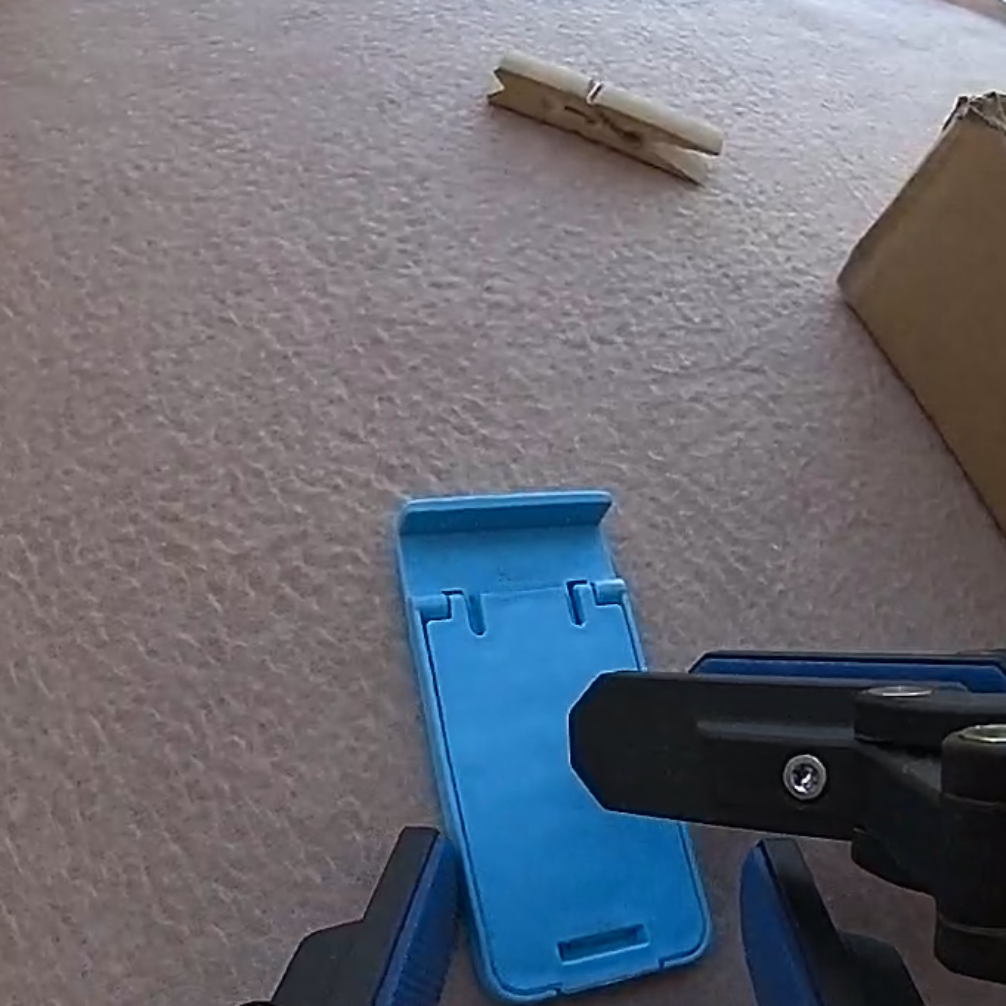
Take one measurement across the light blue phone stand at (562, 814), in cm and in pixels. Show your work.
True span ≈ 7.9 cm
Endpoints: (487, 496), (603, 987)
Span in pixels = √((603 − 487)² + (987 − 496)²) = 505 px
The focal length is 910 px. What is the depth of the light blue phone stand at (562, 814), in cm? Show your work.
Distance = focal length × true span ÷ span in pixels = 910 × 7.9 ÷ 505 = 14.2 cm
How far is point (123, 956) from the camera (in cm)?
10.7
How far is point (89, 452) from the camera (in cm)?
13.4
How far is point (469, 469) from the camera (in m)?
0.157
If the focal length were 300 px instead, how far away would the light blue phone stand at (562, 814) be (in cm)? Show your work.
Distance = focal length × true span ÷ span in pixels = 300 × 7.9 ÷ 505 = 4.7 cm
